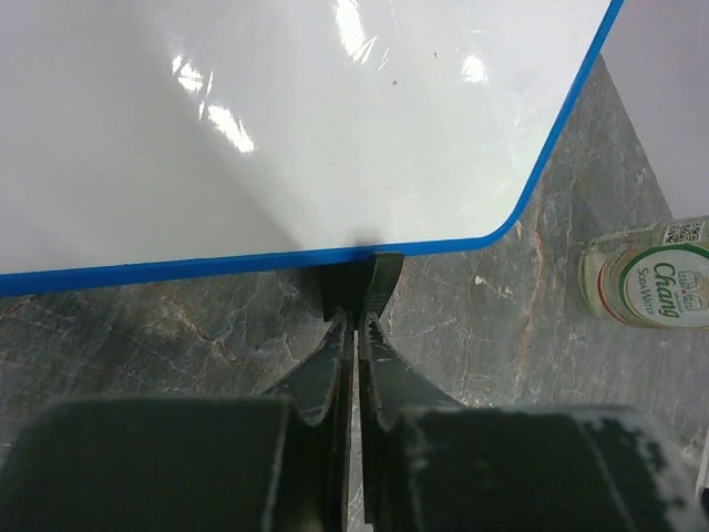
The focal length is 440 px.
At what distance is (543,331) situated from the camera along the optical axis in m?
0.26

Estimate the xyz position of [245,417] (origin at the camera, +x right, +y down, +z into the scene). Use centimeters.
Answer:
(-1.0, 1.3, 3.8)

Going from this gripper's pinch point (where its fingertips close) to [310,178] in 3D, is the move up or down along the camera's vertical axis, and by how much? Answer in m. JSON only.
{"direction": "up", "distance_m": 0.047}

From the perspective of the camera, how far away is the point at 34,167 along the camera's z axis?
10.3 cm

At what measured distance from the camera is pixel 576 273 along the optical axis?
0.28 metres

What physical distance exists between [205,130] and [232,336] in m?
0.07

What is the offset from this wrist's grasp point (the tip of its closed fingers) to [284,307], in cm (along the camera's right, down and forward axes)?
(-2.6, -0.4, 1.2)

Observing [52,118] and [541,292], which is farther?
[541,292]

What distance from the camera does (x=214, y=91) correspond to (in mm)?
115

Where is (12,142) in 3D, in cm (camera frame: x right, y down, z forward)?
(-8.0, -2.9, 9.9)

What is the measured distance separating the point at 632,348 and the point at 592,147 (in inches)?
5.99

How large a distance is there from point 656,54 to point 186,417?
432mm

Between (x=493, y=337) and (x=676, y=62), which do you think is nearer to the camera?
(x=493, y=337)

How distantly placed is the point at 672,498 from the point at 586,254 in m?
0.28

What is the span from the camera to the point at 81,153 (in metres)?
0.11

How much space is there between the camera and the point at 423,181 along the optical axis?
156 millimetres

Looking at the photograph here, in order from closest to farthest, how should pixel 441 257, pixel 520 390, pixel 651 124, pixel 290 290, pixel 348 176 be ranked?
1. pixel 348 176
2. pixel 290 290
3. pixel 441 257
4. pixel 520 390
5. pixel 651 124

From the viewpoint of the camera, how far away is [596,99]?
321mm

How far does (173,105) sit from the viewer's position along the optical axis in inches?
4.44

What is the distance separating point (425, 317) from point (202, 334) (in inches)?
4.01

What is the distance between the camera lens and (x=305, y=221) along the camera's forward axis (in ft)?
0.46

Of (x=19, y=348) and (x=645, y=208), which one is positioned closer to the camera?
(x=19, y=348)

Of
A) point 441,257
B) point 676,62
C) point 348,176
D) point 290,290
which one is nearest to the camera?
point 348,176

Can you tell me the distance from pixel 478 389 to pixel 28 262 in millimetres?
192

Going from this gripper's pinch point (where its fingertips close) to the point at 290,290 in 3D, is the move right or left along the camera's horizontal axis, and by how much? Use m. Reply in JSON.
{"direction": "left", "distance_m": 0.024}

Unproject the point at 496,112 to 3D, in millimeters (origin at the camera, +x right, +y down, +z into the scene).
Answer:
(49, -56, 157)

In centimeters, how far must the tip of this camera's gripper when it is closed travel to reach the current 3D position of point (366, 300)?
0.9
